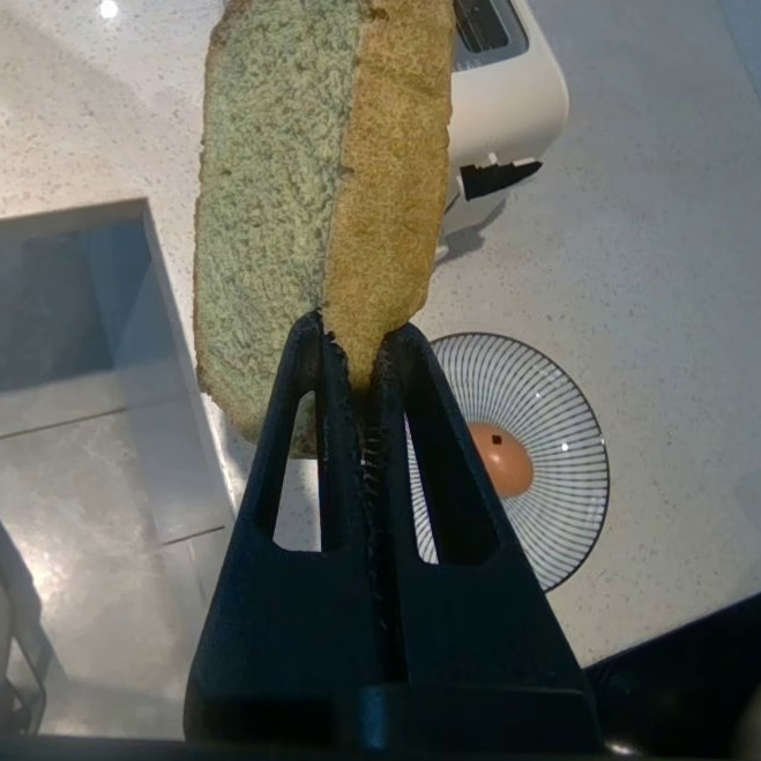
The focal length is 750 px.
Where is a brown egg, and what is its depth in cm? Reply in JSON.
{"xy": [506, 457], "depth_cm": 48.3}
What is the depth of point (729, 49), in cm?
70.4
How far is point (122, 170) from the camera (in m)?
0.519
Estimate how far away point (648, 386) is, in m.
0.589
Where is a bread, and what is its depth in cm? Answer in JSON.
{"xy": [327, 111], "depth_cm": 12.7}
